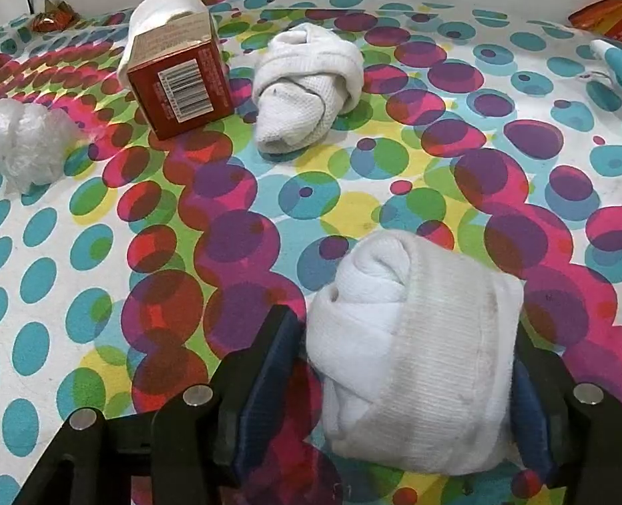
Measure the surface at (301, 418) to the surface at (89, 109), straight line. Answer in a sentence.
distance from the surface at (301, 418) to the surface at (89, 109) is roughly 22.8 centimeters
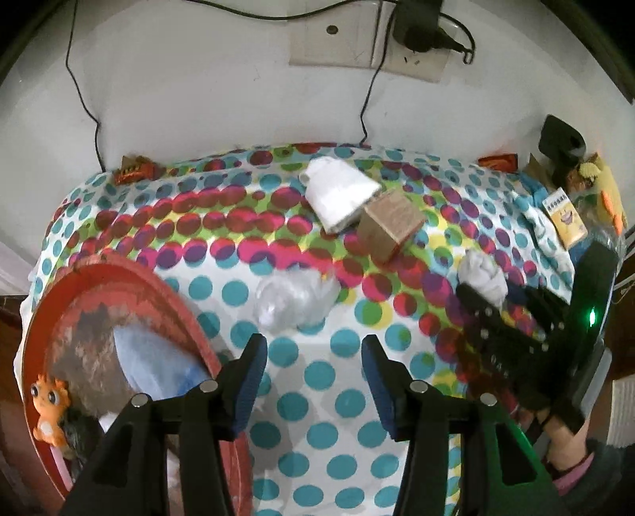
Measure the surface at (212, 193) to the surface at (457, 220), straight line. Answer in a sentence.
distance from the surface at (212, 193) to the surface at (457, 220) is roughly 28.1 centimeters
